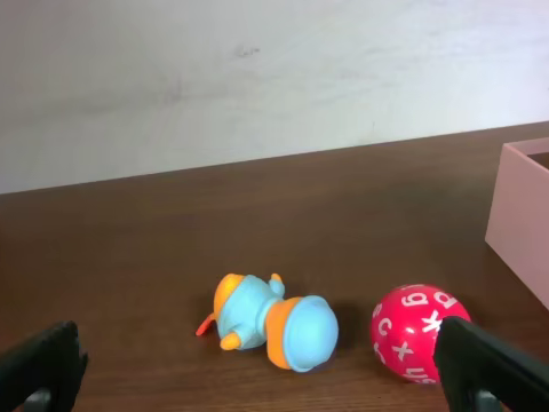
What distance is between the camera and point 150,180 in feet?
2.014

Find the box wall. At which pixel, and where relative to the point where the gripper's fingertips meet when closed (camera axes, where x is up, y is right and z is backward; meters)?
[548, 229], offset (0.017, 0.204, -0.180)

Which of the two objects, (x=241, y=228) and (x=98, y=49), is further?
(x=98, y=49)

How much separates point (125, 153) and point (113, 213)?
13.4 cm

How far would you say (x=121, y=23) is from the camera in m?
0.524

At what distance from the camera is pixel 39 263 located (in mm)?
443

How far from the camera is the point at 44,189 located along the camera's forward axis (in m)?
0.644

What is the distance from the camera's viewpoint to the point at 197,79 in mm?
563

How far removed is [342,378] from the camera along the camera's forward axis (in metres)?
0.267

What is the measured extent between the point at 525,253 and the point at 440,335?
26.7cm

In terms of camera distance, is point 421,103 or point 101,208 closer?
point 101,208

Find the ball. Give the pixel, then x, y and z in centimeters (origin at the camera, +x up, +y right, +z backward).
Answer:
[415, 332], at (-7.8, 8.7, -23.1)

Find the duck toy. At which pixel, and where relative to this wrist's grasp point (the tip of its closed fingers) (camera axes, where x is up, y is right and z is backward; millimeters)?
(280, 324), offset (-49, 8, -167)

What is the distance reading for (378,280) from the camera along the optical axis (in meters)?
0.346

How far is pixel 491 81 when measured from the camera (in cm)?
56.9

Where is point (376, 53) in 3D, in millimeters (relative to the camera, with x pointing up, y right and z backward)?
(224, 149, -548)

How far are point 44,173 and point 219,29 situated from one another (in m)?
0.394

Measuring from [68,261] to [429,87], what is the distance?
0.562 metres

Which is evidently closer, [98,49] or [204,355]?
[204,355]

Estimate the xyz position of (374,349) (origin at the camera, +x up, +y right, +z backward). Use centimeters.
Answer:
(-10.9, 7.6, -28.4)
